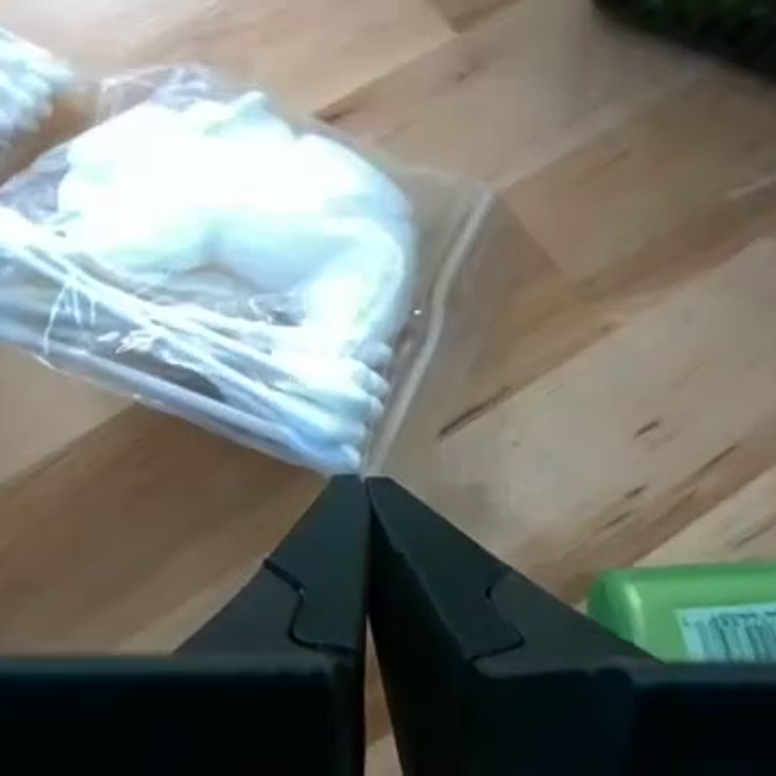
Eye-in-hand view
In this image, is the white packet at (214, 259) narrower than 200mm? Yes
What depth does the camera see the white packet at (214, 259) at? 142mm
